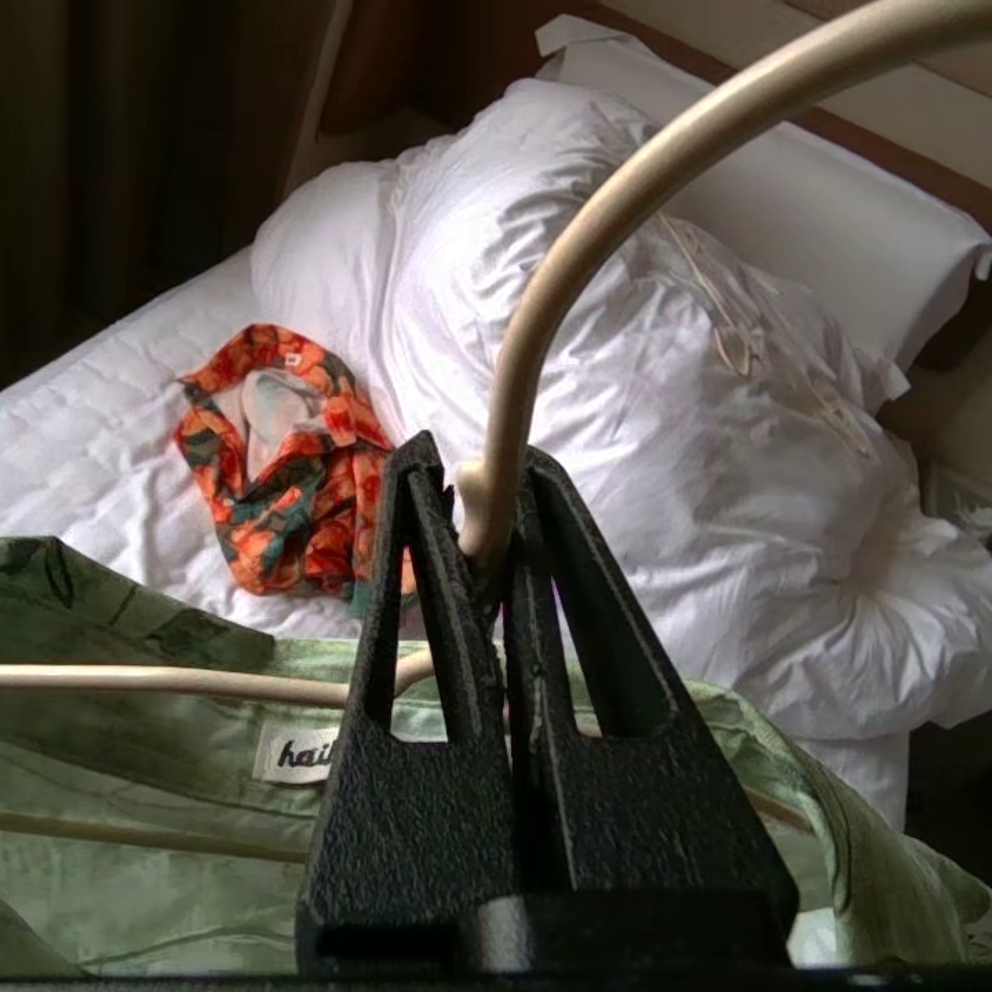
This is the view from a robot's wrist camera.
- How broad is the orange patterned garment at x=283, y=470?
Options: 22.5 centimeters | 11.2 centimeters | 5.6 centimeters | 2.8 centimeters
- 22.5 centimeters
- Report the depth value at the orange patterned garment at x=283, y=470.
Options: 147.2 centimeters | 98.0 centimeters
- 98.0 centimeters
